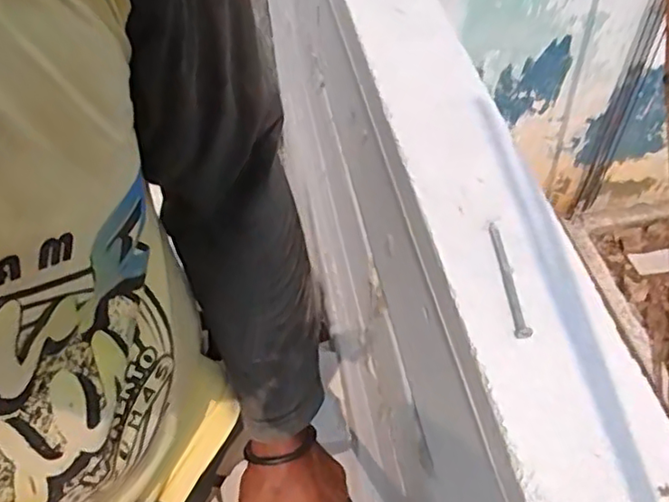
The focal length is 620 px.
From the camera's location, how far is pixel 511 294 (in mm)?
323

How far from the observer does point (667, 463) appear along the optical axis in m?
0.27

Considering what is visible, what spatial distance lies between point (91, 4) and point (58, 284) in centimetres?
9.9

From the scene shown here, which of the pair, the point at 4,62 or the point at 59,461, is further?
the point at 59,461

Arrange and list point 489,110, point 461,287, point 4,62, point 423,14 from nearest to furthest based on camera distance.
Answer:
point 4,62, point 461,287, point 489,110, point 423,14

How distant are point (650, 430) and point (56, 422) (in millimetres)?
266

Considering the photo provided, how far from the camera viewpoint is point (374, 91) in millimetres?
446

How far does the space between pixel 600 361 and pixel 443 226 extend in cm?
11.0

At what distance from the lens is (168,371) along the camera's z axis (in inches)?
14.23

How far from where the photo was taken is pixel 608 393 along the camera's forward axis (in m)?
0.29

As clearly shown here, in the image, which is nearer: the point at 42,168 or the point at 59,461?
the point at 42,168

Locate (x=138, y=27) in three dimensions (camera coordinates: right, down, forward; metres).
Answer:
(-0.067, -0.076, 0.207)

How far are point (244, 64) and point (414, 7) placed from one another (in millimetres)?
244

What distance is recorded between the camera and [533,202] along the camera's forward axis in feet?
1.20

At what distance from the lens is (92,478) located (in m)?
0.32

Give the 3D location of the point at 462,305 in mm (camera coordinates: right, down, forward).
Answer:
(65, 28, 320)

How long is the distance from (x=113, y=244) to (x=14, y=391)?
0.251 ft

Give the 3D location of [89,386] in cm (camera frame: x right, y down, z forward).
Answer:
(-11.6, 6.4, 28.6)

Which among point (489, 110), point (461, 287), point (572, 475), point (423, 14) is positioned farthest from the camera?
point (423, 14)

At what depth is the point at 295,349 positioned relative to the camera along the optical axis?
0.46 metres

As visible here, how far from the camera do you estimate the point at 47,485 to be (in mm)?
285

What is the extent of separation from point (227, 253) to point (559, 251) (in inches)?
7.80

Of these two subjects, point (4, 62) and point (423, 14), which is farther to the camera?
point (423, 14)
